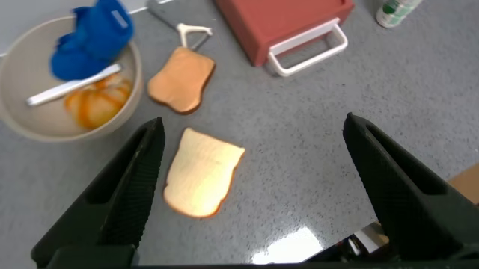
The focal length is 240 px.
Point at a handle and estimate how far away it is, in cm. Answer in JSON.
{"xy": [330, 26], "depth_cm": 45.2}
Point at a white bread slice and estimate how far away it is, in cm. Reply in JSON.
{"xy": [206, 158], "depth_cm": 40.0}
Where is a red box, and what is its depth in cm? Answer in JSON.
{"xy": [265, 21], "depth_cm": 41.6}
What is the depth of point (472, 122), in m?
0.466
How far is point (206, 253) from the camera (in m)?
0.381
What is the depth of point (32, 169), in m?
0.398
